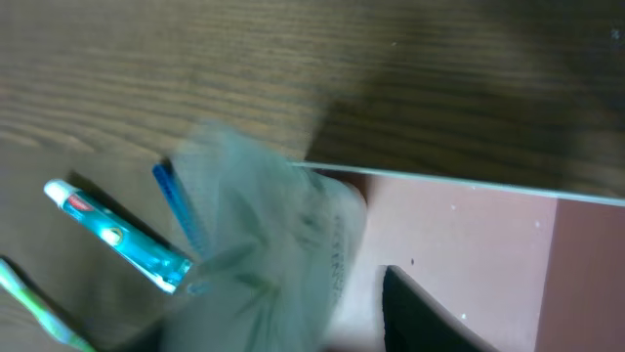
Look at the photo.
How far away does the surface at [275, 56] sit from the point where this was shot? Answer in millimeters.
258

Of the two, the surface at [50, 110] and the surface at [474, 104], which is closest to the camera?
surface at [474, 104]

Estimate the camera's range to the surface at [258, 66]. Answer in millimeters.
261

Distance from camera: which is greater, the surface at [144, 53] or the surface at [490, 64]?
surface at [144, 53]

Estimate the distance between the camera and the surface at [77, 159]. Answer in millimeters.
294

